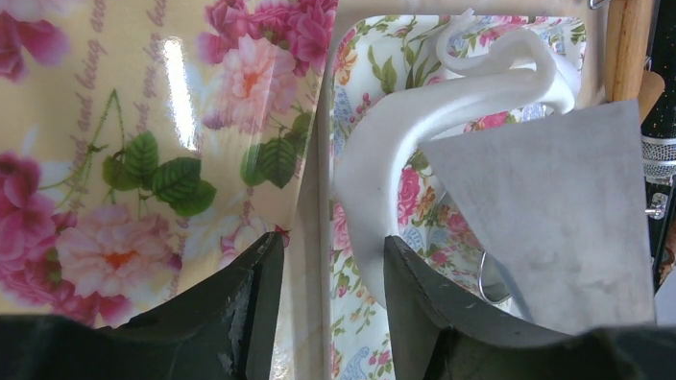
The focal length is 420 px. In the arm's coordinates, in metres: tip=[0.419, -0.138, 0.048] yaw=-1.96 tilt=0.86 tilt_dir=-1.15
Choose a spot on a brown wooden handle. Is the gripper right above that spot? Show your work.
Brown wooden handle: pixel (630, 6)
Spot straight below the gripper: (288, 225)
Gap right in the image ≈ 0.259 m
Gap up in the image ≈ 0.103 m
Image right, in the arm's axes = (cos(yaw), sin(yaw)) = (cos(-1.96), sin(-1.96)) = (-0.379, -0.925)
Image up, in the arm's axes = (-sin(yaw), cos(yaw)) = (0.925, -0.379)
Move = gap right × image right + gap up × image up = 0.259 × (-0.379, -0.925) + 0.103 × (0.925, -0.379) = (-0.003, -0.279) m
New position = tip + move = (0.419, -0.138) + (-0.003, -0.279) = (0.416, -0.417) m
Distance to move = √((-0.003)² + (-0.279)²) = 0.279 m
Lined up (within 0.02 m)? 0.279 ≥ 0.02, so no
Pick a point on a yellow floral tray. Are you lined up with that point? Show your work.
Yellow floral tray: pixel (121, 80)
Spot straight below the gripper: (288, 225)
Gap right in the image ≈ -0.058 m
Gap up in the image ≈ 0.059 m
Image right, in the arm's axes = (cos(yaw), sin(yaw)) = (cos(-1.96), sin(-1.96)) = (-0.379, -0.925)
Image up, in the arm's axes = (-sin(yaw), cos(yaw)) = (0.925, -0.379)
Move = gap right × image right + gap up × image up = -0.058 × (-0.379, -0.925) + 0.059 × (0.925, -0.379) = (0.077, 0.031) m
New position = tip + move = (0.419, -0.138) + (0.077, 0.031) = (0.496, -0.107) m
Distance to move = √(0.077² + 0.031²) = 0.083 m
Lined up (within 0.02 m)? 0.083 ≥ 0.02, so no
